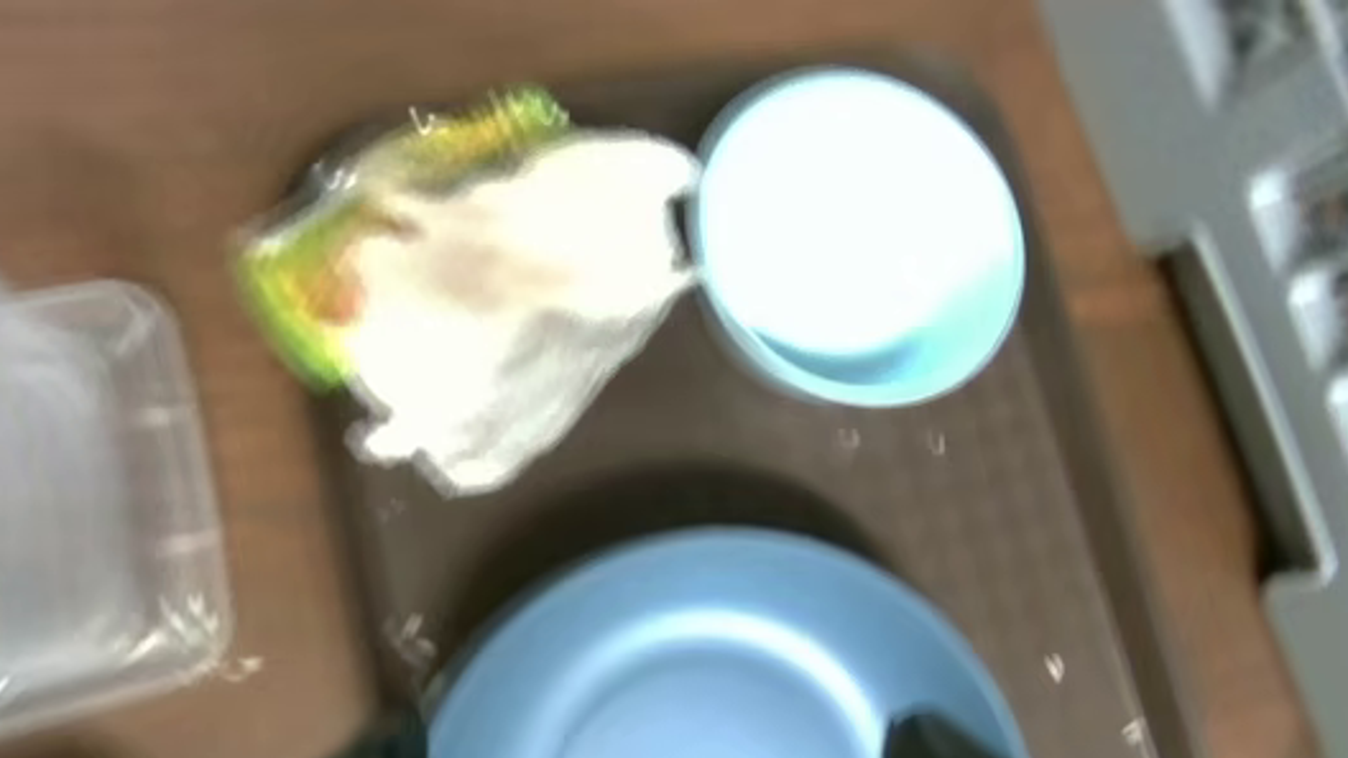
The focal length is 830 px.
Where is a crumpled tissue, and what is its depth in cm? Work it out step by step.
Pixel: (509, 304)
Opposite edges: (363, 312), (667, 312)
Apparent size = 667 − 363 = 304 px
Real size ≈ 11.3 cm
Distance from the camera = focal length × real size ÷ apparent size = 830 × 11.3 ÷ 304 = 30.9 cm
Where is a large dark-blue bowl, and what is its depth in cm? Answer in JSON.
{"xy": [698, 649], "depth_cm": 30.2}
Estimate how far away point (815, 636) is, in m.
0.30
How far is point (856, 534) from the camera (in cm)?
32.5
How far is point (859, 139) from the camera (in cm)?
31.9
